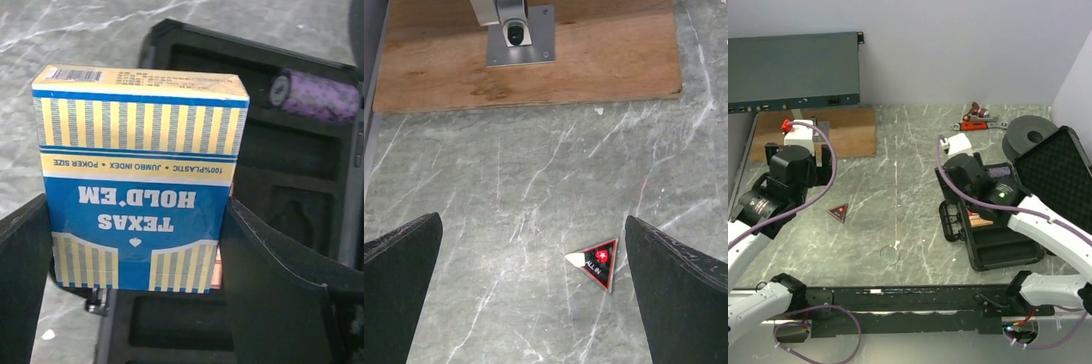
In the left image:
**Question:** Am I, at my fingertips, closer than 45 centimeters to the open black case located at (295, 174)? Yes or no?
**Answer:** Yes.

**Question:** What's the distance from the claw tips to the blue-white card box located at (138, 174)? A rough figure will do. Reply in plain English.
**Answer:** The fingertips are 3 centimeters from the blue-white card box located at (138, 174).

